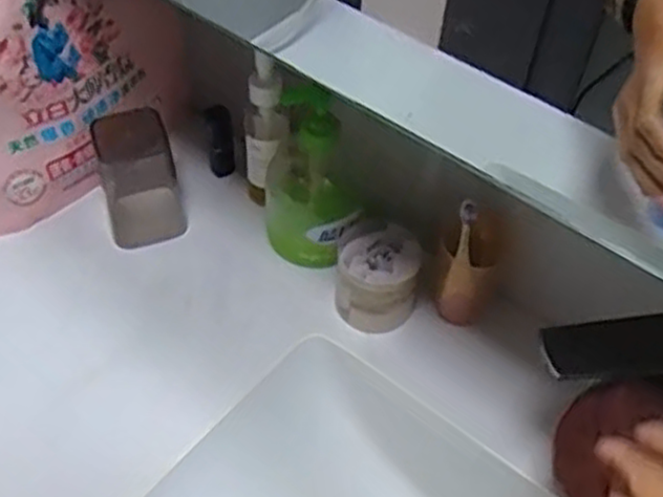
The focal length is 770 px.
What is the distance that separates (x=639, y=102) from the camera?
556mm

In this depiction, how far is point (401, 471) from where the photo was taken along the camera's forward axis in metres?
0.599

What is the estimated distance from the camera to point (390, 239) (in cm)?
59.3

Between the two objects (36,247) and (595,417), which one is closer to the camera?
(595,417)

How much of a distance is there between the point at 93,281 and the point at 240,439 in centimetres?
18.2

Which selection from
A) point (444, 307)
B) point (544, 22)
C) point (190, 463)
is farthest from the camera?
point (544, 22)

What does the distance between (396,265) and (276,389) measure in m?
0.129

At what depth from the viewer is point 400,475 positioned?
0.598 meters

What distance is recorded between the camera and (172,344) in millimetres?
602

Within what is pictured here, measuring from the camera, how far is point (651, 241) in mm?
678

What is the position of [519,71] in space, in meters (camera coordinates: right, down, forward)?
(0.404, -0.380, 1.656)

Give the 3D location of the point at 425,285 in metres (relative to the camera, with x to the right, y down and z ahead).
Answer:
(0.073, 0.029, 0.600)

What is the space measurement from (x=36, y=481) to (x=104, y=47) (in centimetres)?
34.4

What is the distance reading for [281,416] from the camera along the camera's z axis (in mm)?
577

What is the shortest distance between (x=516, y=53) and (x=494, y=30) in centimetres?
6.8

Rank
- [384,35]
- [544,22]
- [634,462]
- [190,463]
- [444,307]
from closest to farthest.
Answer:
1. [634,462]
2. [190,463]
3. [444,307]
4. [384,35]
5. [544,22]

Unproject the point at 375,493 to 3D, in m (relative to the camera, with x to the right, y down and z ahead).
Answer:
(0.034, 0.189, 0.594)

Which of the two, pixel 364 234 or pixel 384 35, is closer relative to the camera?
pixel 364 234

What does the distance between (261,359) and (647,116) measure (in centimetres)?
33.4

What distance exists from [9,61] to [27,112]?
4.6 cm

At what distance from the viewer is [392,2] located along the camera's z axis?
205.3 centimetres

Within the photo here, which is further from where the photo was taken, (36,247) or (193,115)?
(193,115)

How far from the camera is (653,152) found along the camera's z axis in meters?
0.549
